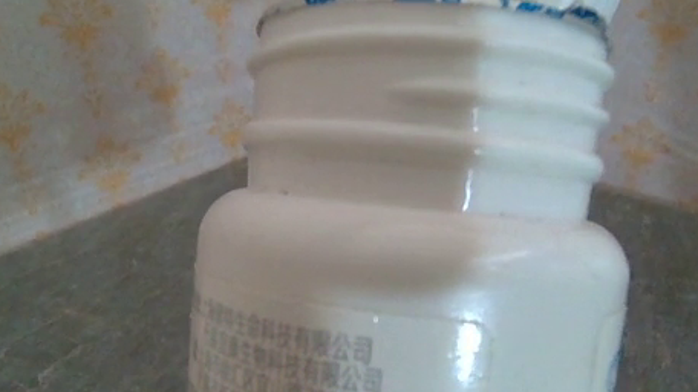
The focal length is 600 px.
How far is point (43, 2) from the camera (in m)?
0.439
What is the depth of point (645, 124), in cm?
60.0
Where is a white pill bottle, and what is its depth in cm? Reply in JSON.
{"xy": [410, 290], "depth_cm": 5.0}
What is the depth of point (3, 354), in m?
0.359
